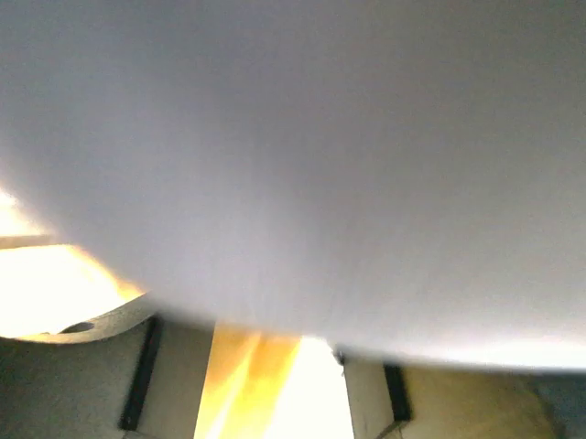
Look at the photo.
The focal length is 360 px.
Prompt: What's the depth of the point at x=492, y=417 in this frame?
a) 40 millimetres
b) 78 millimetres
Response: a) 40 millimetres

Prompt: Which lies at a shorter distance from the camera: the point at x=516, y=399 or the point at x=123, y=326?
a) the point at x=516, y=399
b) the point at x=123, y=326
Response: a) the point at x=516, y=399

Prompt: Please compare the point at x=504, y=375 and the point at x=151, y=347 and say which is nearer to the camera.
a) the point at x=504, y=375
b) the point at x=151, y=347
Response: a) the point at x=504, y=375

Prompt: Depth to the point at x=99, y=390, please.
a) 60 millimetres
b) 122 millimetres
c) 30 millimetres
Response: a) 60 millimetres

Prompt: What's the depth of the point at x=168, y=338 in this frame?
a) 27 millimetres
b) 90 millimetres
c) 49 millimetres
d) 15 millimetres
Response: b) 90 millimetres

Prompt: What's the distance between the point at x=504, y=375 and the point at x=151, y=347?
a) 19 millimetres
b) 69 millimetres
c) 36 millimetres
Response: b) 69 millimetres

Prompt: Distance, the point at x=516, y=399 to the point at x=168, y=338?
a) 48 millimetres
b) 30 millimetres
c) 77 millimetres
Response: c) 77 millimetres

